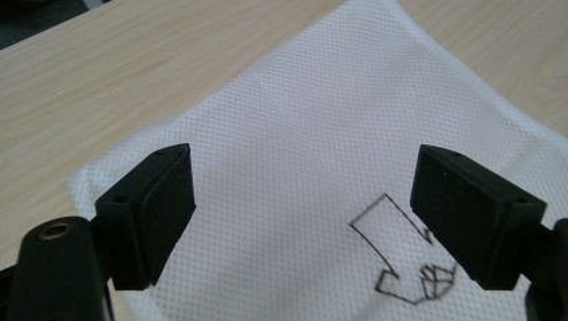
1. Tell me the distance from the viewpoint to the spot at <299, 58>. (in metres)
Maybe 0.262 m.
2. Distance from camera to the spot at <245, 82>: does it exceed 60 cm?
no
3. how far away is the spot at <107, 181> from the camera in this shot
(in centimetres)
Maybe 21.4 cm.
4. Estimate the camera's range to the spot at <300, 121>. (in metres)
The depth is 0.233 m.
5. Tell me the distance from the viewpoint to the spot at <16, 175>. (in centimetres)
About 21.8 cm from the camera.
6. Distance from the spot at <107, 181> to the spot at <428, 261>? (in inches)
Approximately 9.0 in.
